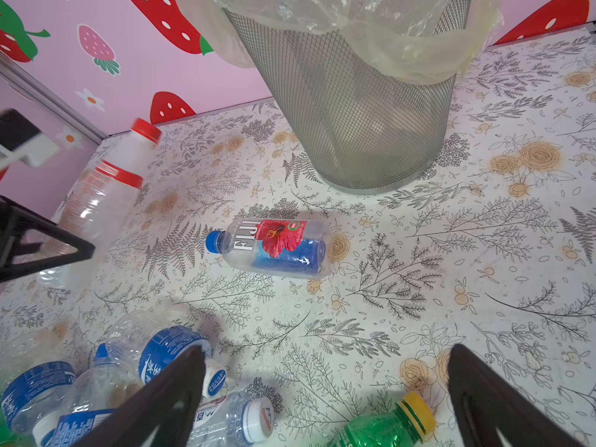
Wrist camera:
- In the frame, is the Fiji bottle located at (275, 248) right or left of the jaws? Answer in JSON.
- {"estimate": "left"}
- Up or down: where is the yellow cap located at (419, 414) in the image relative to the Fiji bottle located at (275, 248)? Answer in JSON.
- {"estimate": "down"}
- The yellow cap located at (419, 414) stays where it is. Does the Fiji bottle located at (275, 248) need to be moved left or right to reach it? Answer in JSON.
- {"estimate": "right"}
